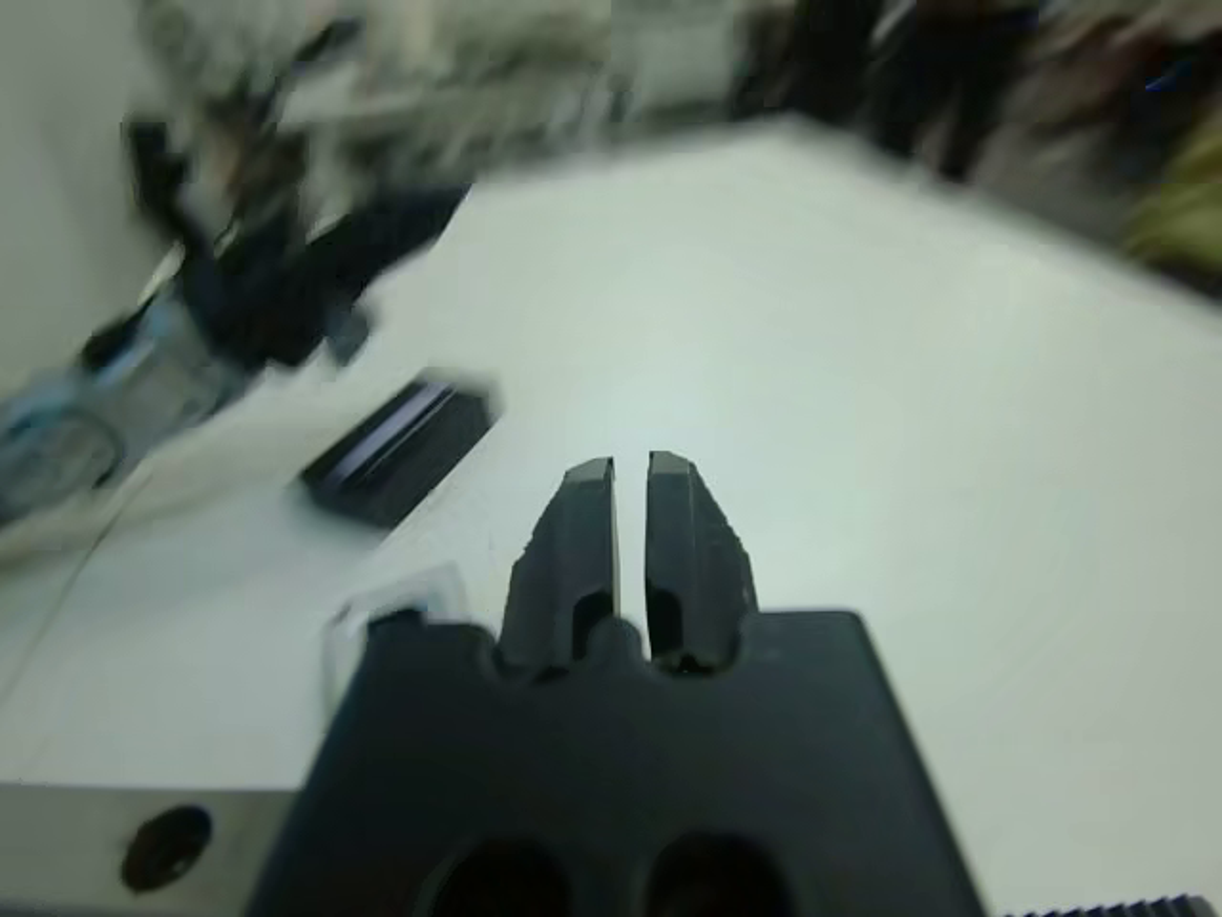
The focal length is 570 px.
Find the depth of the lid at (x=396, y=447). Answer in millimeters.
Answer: Maybe 319 mm.
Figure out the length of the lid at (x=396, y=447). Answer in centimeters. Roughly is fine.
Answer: Estimated 12 cm.
